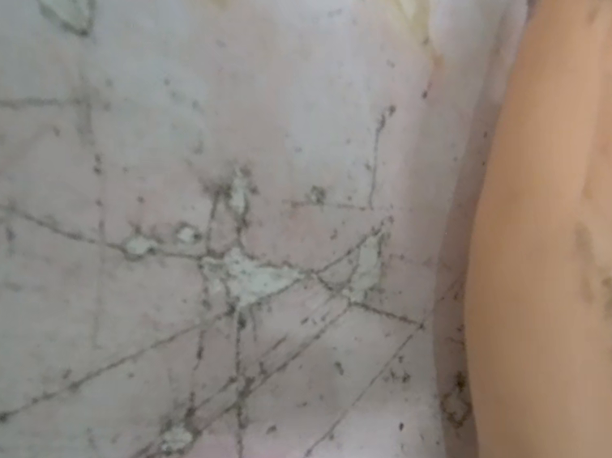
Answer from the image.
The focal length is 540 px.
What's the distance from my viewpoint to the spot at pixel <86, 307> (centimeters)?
8.8 centimeters
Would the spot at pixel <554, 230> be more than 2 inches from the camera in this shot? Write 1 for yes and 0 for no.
1
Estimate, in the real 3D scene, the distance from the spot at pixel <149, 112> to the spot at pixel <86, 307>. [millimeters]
31 millimeters
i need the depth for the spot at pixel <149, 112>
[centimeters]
9.1 centimeters
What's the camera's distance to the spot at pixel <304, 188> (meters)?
0.105 meters
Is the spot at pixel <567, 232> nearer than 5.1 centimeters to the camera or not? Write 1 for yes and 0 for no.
0
